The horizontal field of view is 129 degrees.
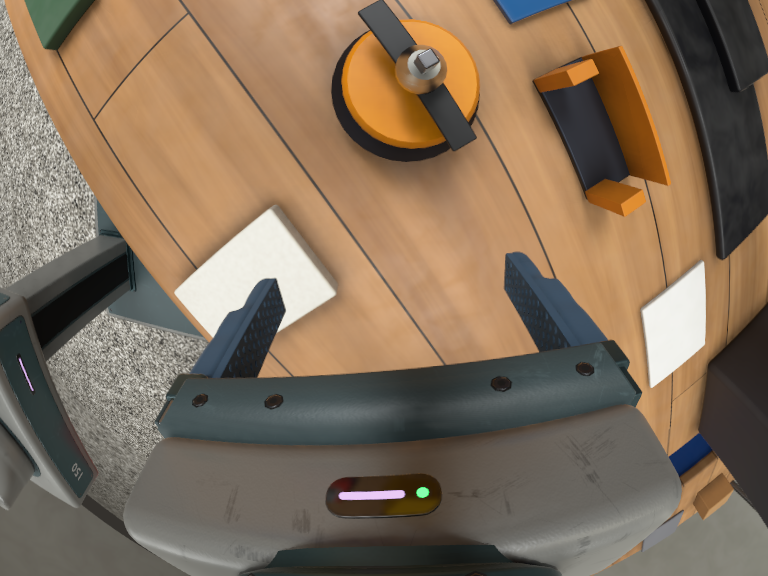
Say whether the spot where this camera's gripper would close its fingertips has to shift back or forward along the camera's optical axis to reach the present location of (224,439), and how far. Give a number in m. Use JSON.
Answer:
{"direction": "back", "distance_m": 0.100}

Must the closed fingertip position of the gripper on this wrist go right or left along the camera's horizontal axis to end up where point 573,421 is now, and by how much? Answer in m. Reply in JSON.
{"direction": "right", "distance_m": 0.033}

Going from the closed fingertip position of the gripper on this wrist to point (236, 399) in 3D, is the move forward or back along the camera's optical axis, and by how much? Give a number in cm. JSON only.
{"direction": "back", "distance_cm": 9.1}

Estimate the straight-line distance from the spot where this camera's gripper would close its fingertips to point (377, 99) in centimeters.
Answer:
11.4

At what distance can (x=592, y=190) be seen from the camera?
25.4 centimetres

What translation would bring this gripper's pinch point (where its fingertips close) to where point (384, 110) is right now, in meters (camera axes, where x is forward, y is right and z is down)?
(0.025, -0.003, -0.105)

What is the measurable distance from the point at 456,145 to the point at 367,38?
8.8cm

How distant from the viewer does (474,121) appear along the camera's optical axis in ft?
0.80

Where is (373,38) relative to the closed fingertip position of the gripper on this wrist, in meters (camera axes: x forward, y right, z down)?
(0.005, -0.010, -0.148)

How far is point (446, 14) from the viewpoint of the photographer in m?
0.21

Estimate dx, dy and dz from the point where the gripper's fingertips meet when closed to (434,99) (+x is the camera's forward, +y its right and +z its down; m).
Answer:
(-0.002, 0.023, -0.098)

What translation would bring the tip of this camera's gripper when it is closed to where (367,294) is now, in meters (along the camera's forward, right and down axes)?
(0.142, -0.018, 0.008)

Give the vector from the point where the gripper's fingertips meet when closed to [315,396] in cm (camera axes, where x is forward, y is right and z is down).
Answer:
(-9.2, -1.9, 2.7)

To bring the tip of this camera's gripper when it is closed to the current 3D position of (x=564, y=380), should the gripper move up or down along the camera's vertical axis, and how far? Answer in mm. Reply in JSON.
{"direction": "down", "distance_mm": 23}

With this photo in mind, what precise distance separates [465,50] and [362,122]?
3.19 inches

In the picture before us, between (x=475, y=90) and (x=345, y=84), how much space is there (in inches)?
3.17

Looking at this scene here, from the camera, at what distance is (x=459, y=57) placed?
17.4cm

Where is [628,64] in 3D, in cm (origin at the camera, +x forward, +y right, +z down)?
(16.7, 17.9, -16.4)

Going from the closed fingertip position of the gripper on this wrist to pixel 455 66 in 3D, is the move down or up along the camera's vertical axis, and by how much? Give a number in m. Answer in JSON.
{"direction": "up", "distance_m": 0.134}

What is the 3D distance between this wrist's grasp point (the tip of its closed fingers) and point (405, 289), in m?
0.14
